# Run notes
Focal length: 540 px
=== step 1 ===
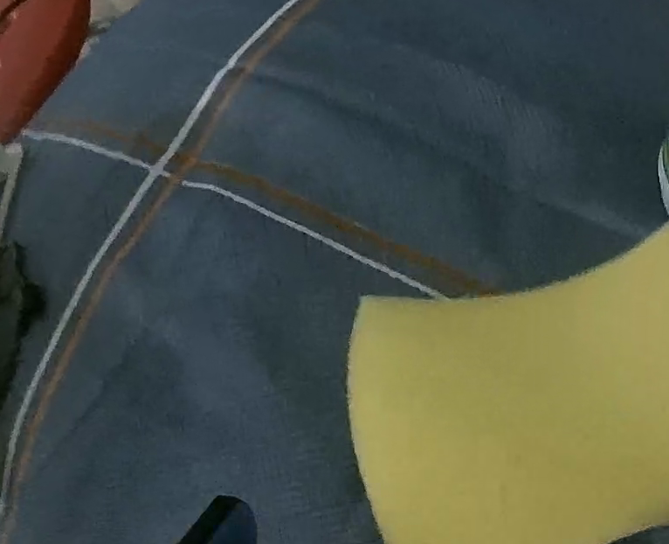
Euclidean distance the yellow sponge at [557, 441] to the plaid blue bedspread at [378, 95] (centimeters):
13.6
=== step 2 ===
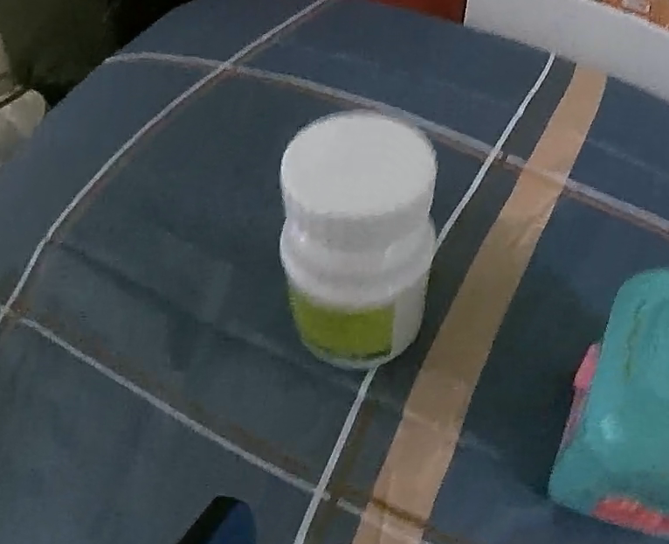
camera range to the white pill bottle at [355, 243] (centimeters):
17.8
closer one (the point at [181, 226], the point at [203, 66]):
point at [181, 226]
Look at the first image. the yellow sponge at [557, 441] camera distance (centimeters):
10.1
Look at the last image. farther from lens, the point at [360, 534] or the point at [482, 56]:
point at [482, 56]
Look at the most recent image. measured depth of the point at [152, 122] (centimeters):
35.2
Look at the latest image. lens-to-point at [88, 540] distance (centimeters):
20.3
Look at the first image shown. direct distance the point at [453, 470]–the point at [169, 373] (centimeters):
9.5
